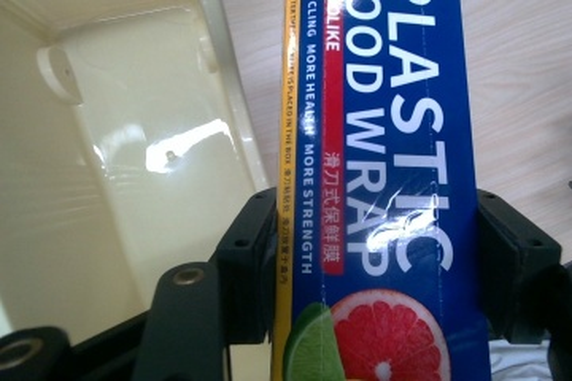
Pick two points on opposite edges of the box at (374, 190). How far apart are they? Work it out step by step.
True size ≈ 5.2 cm
Opposite edges: (278, 190), (475, 190)
Size in pixels = 475 - 278 = 197 px
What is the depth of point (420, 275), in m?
0.08
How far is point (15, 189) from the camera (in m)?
0.22
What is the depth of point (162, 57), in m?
0.34
